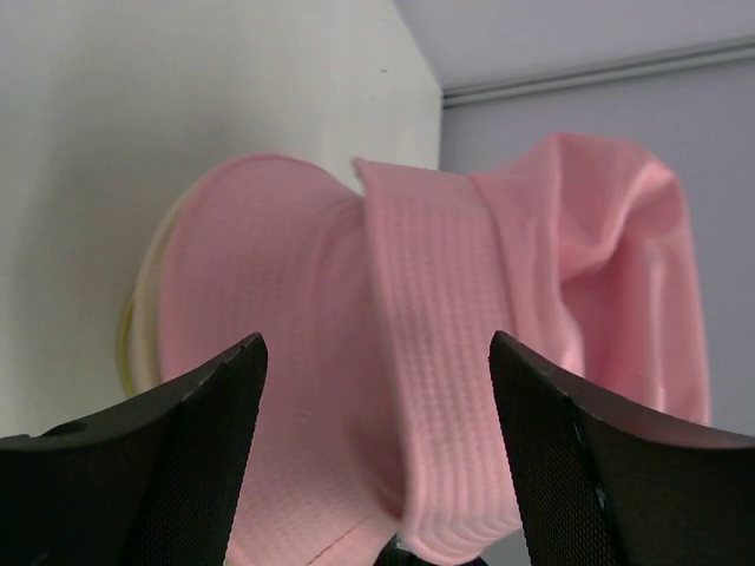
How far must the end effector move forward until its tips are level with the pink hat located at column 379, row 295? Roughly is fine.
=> About 1 in along the axis.
